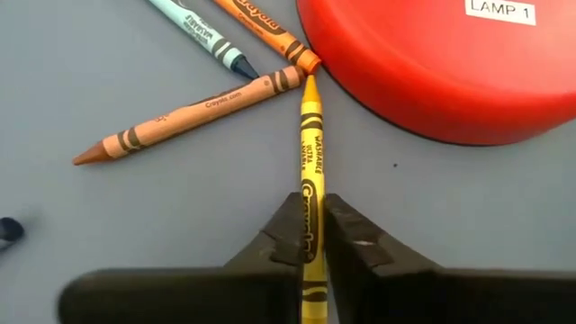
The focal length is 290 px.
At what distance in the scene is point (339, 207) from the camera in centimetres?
9.1

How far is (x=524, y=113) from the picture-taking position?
98 mm

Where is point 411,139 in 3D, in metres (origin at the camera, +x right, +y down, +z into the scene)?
(0.048, -0.009, 0.113)

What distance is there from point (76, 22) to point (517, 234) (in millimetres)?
188

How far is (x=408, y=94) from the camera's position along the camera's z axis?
0.331 feet

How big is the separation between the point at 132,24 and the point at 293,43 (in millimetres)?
66

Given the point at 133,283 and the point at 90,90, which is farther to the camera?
the point at 90,90

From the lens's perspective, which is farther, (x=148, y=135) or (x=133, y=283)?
(x=148, y=135)

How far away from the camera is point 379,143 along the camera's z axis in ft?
0.367

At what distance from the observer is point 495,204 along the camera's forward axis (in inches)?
4.29

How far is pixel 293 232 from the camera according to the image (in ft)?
0.244

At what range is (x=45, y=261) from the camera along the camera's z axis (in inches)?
3.76

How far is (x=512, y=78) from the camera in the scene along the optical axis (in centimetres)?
9.4

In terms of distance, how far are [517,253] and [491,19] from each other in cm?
8.3

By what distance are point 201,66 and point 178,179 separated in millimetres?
45

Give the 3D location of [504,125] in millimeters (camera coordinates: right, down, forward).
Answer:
(77, -13, 103)

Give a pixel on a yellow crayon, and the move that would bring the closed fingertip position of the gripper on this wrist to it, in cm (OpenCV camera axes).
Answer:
(311,171), offset (-0.2, -1.5, -0.7)
